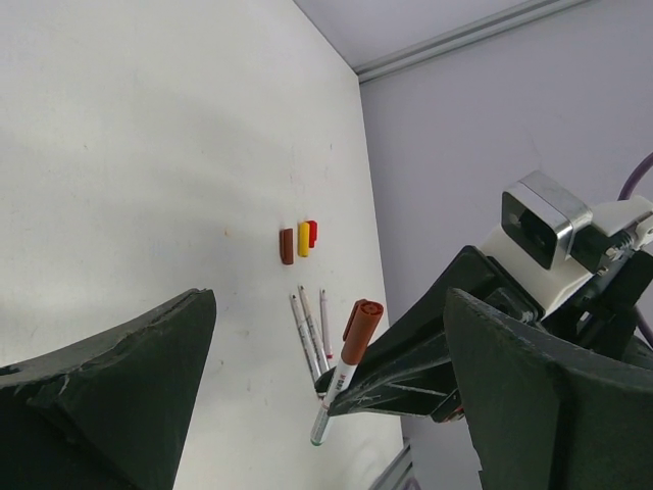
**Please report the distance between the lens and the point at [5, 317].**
20.7 cm

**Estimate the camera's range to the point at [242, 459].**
34.2 cm

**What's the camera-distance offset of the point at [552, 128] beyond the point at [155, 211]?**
36.0 cm

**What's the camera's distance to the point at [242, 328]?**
37.1 cm

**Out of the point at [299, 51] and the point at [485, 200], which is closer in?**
the point at [299, 51]

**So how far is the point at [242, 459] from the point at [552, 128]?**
67.3 cm

